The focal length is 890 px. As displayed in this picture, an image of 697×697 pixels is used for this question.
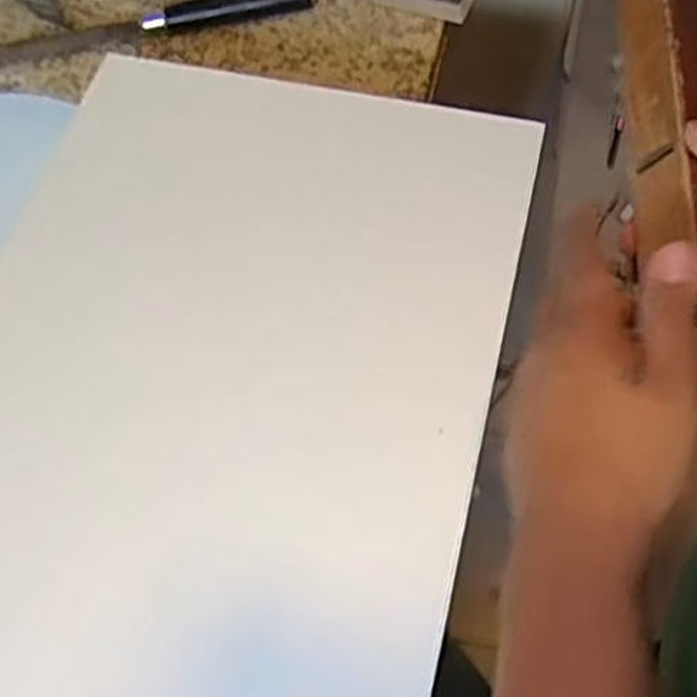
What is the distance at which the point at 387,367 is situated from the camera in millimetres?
597

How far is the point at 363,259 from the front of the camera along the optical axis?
603 millimetres

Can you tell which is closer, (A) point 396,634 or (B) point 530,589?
(B) point 530,589

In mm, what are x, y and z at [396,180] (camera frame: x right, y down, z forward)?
(32, -112, 591)

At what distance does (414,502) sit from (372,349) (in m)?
0.102

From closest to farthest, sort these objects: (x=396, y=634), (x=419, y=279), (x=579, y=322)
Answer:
(x=579, y=322) → (x=396, y=634) → (x=419, y=279)

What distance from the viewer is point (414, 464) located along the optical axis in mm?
577

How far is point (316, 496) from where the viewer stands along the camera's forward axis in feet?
1.890

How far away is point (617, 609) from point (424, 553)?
8.73 inches

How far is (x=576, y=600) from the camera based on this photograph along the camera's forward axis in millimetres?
338

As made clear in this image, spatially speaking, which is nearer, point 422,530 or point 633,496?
point 633,496

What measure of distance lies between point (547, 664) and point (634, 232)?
207 millimetres

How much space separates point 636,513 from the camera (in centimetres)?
33.5

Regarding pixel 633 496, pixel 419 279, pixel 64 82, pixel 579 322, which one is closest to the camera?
pixel 633 496

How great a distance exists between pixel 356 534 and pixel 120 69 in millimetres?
346

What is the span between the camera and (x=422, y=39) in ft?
2.124

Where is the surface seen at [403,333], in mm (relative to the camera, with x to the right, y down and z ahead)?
(37, -10, 597)

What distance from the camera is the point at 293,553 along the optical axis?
557mm

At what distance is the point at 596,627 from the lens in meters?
0.335

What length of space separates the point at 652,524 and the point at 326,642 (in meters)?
0.250

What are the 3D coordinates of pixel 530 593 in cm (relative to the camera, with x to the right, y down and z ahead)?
(6.9, 9.0, 34.2)

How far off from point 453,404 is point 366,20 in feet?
0.998

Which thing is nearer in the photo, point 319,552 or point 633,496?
point 633,496
